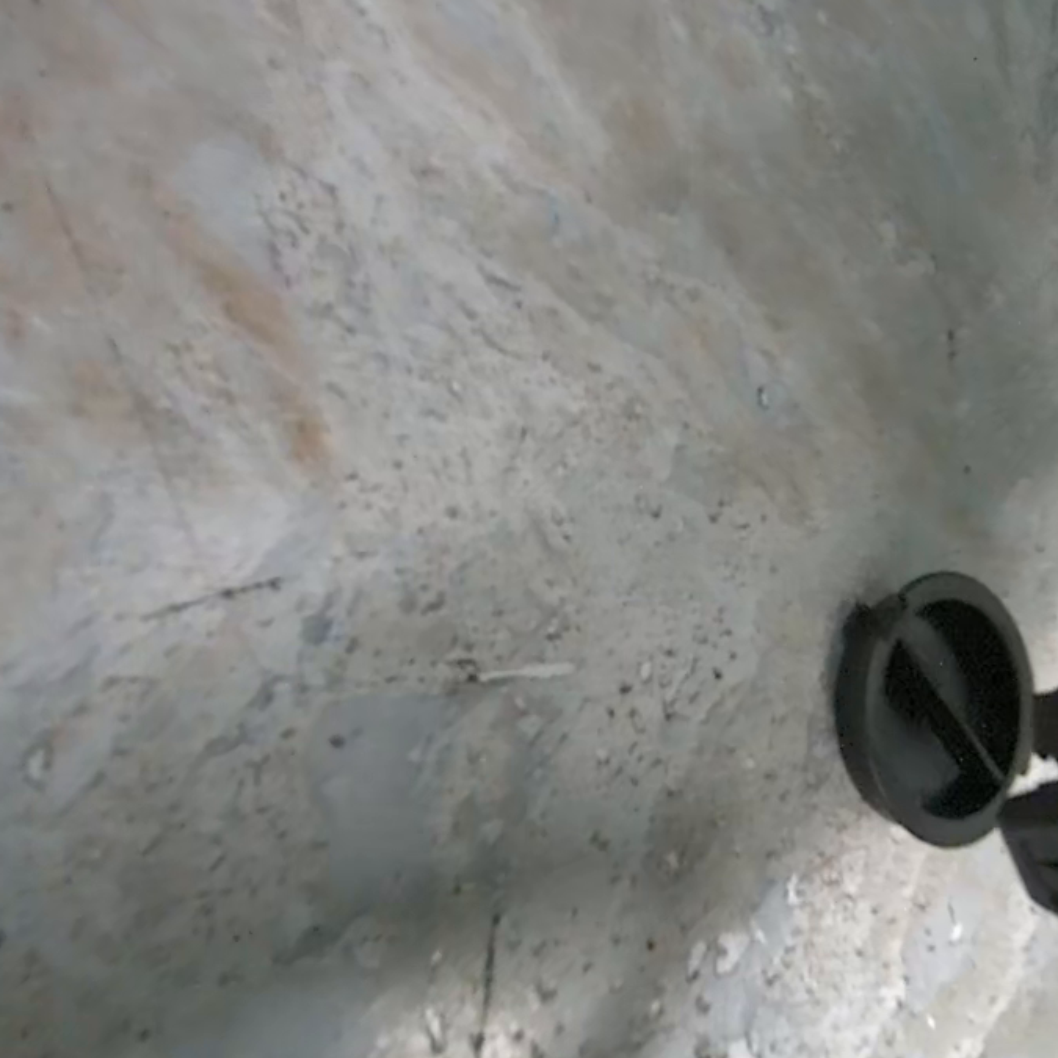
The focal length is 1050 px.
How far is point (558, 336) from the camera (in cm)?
12.7
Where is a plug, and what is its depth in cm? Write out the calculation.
Pixel: (938, 706)
Endpoints: (914, 581), (954, 846)
Size in the image = √((954 - 914)² + (846 - 581)²) = 268 px
Real size ≈ 3.5 cm
Distance = focal length × real size / size in the image = 1050 × 3.5 / 268 = 13.7 cm
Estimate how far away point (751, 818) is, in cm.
13.8
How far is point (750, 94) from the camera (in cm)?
14.8
